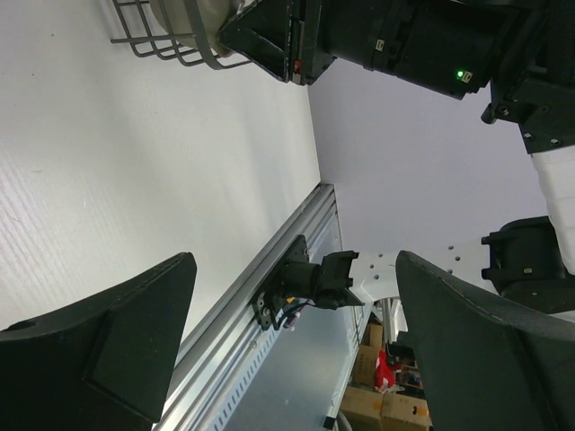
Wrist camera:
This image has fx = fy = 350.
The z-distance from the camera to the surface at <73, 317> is 0.080 metres.
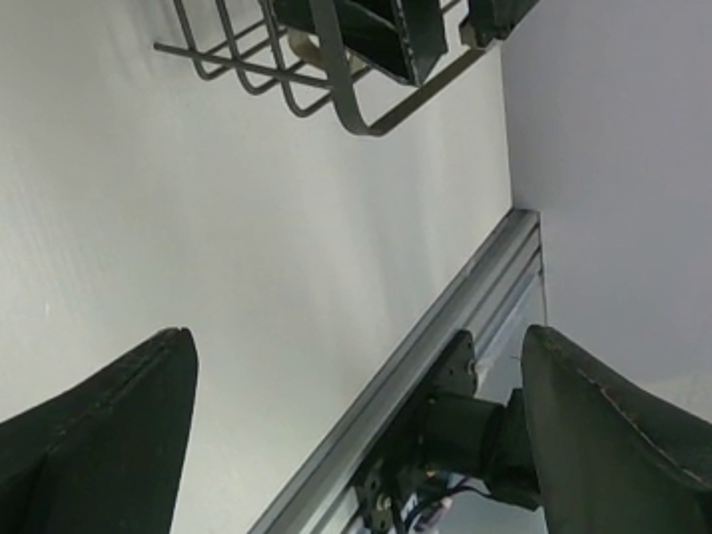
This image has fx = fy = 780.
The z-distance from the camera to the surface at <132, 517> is 0.111 metres.
